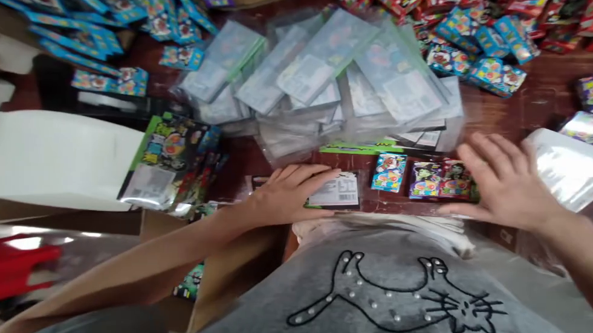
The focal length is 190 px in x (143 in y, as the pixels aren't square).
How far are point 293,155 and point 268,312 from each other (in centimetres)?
28.5

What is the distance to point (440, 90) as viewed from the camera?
254mm

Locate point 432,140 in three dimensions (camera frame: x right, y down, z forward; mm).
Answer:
(209, -58, 266)

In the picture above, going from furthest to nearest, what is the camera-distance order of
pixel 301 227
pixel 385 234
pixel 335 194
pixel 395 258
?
pixel 301 227, pixel 335 194, pixel 385 234, pixel 395 258

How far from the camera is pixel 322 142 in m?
0.352

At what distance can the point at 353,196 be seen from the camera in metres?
0.300

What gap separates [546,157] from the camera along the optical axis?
19.3cm

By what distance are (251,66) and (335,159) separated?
10.49 inches

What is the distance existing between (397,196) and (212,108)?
1.318ft

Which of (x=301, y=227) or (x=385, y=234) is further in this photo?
(x=301, y=227)

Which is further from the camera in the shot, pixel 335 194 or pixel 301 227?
pixel 301 227

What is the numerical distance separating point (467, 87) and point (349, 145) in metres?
0.215

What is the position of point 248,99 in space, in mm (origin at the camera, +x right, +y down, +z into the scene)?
(-75, -152, 401)

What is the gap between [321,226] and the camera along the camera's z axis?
35.4 cm

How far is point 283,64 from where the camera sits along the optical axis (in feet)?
1.191

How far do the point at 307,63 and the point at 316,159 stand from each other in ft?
0.651

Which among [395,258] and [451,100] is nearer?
[395,258]

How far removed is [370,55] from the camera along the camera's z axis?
0.302m

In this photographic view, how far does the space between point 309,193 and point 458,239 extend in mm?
284

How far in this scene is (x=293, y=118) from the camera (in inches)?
14.06

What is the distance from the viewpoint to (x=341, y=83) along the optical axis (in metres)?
0.322

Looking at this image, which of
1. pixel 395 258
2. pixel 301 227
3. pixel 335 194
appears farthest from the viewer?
pixel 301 227

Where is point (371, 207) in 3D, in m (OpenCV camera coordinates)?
(0.125, 0.092, 0.307)
